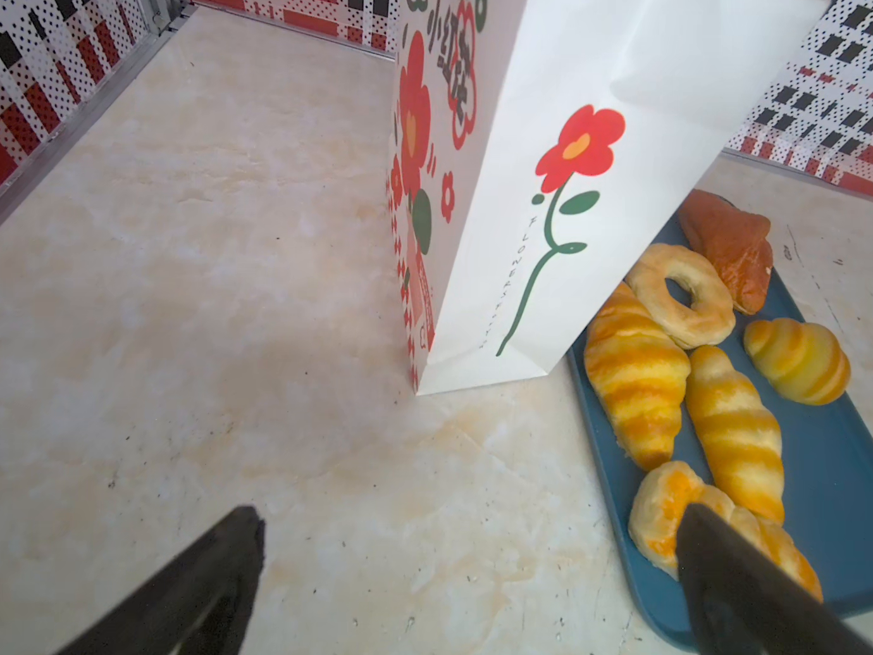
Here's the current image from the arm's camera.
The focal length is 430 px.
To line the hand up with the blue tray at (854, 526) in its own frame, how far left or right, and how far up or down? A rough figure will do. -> It's 31 cm right and 22 cm down in the gripper's frame.
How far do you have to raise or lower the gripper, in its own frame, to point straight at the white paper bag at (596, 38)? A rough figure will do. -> Move 9 cm up.
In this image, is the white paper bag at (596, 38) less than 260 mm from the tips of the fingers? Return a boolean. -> True
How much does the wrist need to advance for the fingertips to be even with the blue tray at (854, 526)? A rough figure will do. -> 16 cm forward.
